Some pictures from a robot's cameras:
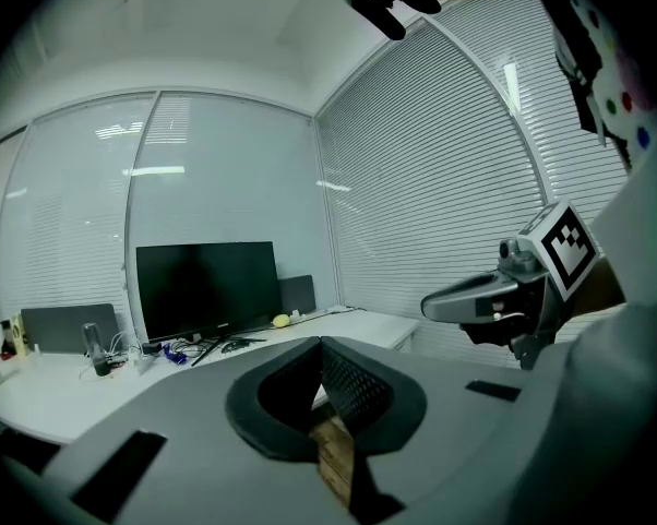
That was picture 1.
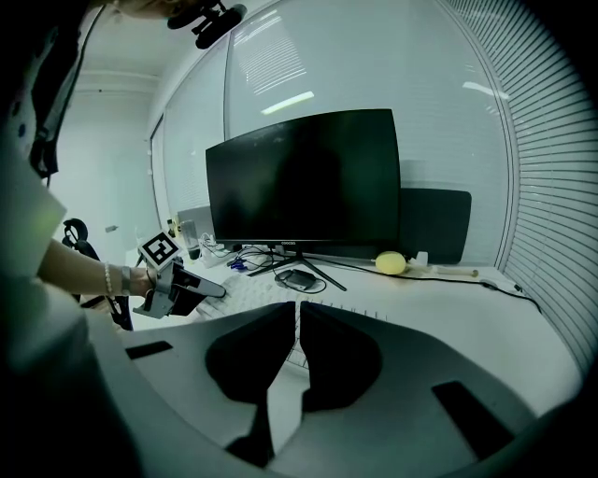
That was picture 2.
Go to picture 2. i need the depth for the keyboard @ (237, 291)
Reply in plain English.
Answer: Estimated at 10.8 in.
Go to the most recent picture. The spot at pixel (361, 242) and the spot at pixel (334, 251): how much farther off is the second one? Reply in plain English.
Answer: 6.1 in.
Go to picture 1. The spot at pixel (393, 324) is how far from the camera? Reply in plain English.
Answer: Depth: 28.5 in.
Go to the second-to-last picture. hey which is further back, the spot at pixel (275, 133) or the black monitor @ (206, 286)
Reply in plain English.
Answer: The spot at pixel (275, 133) is farther.
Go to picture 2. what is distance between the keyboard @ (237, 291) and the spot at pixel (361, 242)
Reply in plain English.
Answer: roughly 13.0 in
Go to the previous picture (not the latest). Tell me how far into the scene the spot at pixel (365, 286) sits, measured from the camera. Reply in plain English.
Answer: It's about 39.1 in away.
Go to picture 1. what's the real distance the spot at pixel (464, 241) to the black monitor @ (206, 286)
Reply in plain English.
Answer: Around 41.4 in, point to point.
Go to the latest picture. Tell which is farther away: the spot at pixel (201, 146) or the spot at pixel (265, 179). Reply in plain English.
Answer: The spot at pixel (201, 146) is further away.
